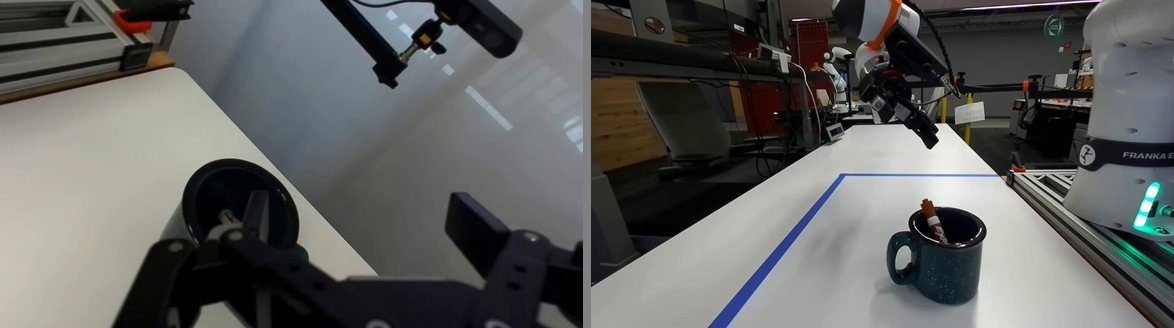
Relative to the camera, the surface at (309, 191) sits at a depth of 125.7 centimetres.
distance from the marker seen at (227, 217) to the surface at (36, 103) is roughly 21.9 centimetres
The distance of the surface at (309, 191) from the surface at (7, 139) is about 101.9 centimetres.
